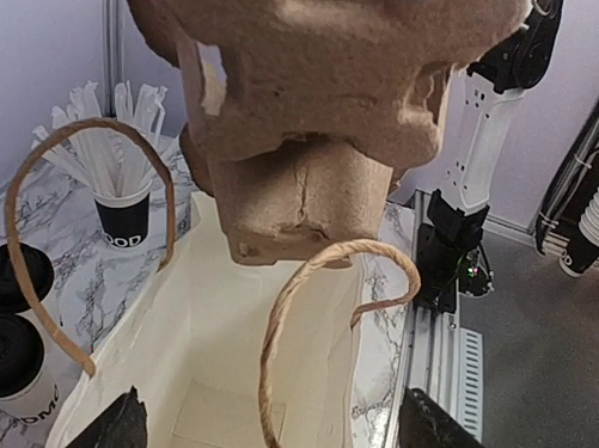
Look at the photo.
Euclidean distance, fingertips → the round black lid at 1,351?
A: 31.6 centimeters
B: 55.8 centimeters
A: 31.6 centimeters

How far does the TCP still need to travel forward to reach the level of the bag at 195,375?
A: 16.8 centimeters
B: 23.9 centimeters
B: 23.9 centimeters

So is the bag left of the fingers, or right of them?
A: right
B: left
B: left

